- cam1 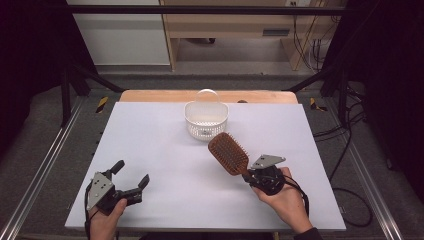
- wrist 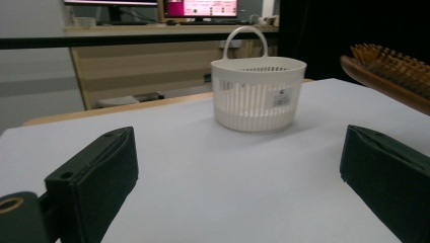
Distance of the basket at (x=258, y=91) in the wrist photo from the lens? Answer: About 322 millimetres from the camera.
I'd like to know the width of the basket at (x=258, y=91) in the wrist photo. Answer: Around 144 millimetres across.
